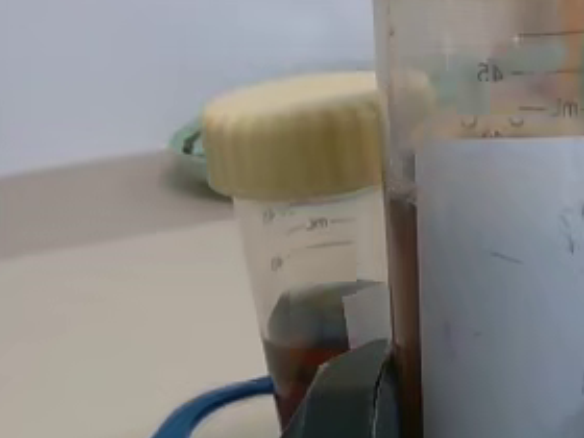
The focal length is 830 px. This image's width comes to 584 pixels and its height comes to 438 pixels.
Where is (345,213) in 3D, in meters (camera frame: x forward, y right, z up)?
(0.137, 0.009, 0.001)

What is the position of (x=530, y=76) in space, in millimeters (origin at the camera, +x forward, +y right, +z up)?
(72, 21, 13)

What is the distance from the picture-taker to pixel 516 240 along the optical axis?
0.07 m

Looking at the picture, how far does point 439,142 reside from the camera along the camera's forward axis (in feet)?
0.24

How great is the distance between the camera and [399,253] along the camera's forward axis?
81 millimetres

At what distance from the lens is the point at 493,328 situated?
0.07 meters

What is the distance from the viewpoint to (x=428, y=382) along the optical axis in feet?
0.26

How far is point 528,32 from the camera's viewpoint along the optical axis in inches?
2.82

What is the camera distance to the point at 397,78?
7.9cm

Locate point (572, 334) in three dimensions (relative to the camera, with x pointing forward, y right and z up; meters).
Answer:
(0.072, 0.026, -0.011)

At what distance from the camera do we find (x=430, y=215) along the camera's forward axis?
0.248 ft

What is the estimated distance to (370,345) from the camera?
0.09 m
